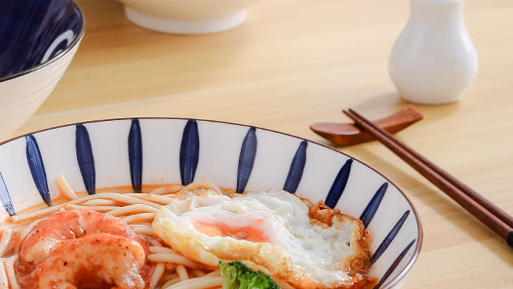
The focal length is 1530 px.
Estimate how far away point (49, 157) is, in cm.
70.2
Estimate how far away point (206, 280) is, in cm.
64.9
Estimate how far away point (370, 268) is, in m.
0.651
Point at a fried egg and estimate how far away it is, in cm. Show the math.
Position in the image: (270, 237)
Edges: (157, 214), (370, 259)
Apparent size = sqrt((370 - 157)^2 + (259 - 214)^2) = 218 px
Physical size ≈ 9.5 cm
Distance = focal length * physical size / apparent size = 1530 * 9.5 / 218 = 66.7 cm
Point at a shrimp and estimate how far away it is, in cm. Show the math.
Position in the image: (83, 259)
Edges: (19, 258), (146, 261)
Apparent size = sqrt((146 - 19)^2 + (261 - 258)^2) = 127 px
Physical size ≈ 5.4 cm
Distance = focal length * physical size / apparent size = 1530 * 5.4 / 127 = 65.1 cm
